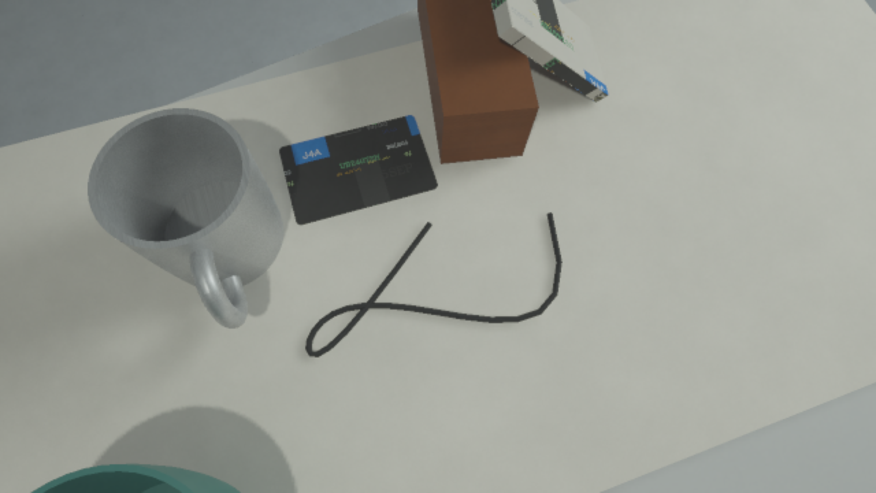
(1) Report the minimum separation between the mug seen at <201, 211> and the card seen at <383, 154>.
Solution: 7 millimetres.
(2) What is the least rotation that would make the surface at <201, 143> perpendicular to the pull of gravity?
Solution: 89 deg.
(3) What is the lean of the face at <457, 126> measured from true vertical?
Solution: 0 deg.
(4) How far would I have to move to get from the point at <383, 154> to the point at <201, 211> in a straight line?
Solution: 109 millimetres.
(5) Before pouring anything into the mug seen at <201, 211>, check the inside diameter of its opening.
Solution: 63 millimetres.
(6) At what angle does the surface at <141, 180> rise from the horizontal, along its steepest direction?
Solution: 89 deg.
